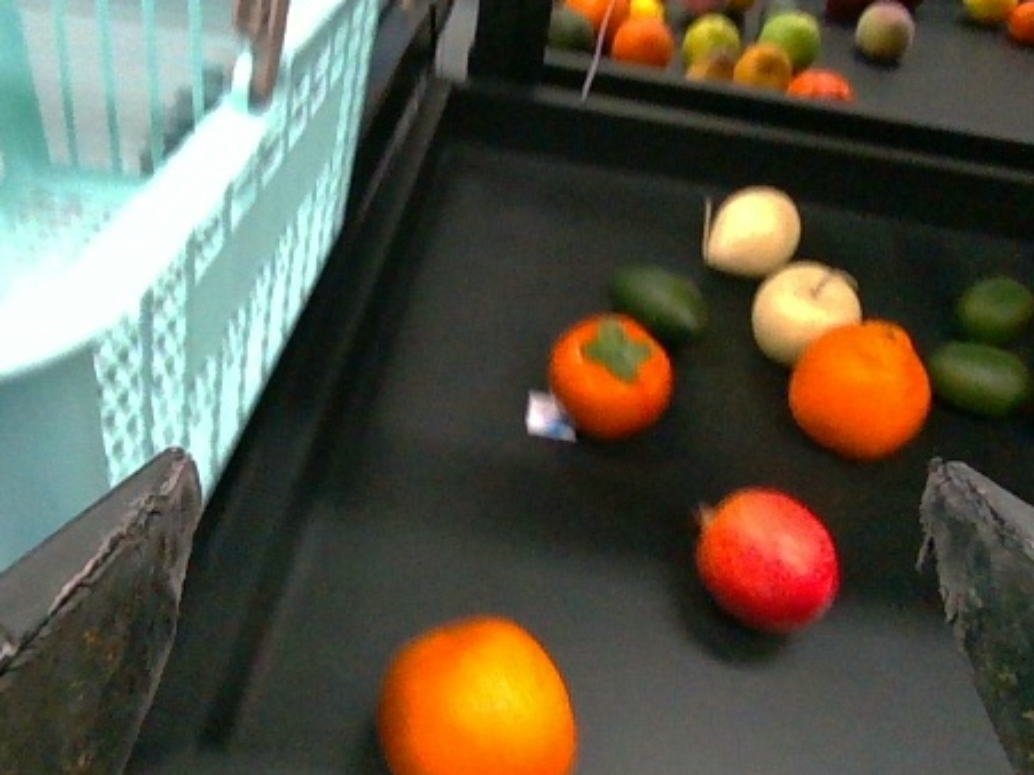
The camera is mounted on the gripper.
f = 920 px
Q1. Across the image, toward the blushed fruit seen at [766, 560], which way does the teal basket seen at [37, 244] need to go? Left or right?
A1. right

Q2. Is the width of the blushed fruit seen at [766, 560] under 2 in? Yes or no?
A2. no

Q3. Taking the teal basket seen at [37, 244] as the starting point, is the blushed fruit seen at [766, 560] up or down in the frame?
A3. down

